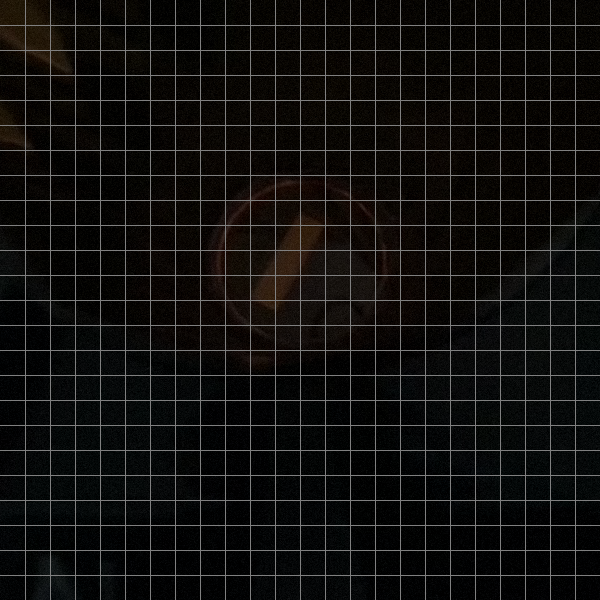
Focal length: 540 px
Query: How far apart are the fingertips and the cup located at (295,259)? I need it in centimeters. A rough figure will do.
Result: about 6 cm
